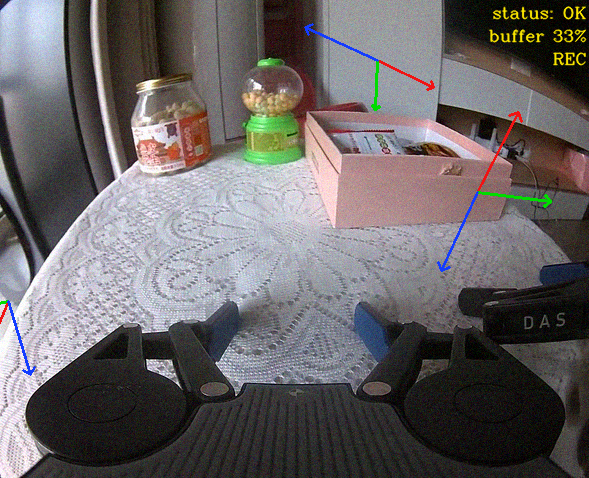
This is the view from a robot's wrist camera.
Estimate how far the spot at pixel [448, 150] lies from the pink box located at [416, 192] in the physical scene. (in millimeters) 139
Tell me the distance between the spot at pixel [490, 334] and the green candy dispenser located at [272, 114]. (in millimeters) 347
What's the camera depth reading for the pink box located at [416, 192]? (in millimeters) 220
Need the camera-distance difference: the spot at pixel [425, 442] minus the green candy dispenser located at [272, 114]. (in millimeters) -303
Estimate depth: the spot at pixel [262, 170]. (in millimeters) 347
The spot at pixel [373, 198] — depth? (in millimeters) 221
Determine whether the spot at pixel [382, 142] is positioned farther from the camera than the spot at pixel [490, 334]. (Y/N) Y
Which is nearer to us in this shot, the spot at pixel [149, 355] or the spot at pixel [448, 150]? spot at pixel [149, 355]
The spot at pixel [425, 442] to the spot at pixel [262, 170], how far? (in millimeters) 341
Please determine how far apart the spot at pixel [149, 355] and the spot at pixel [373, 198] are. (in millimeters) 196
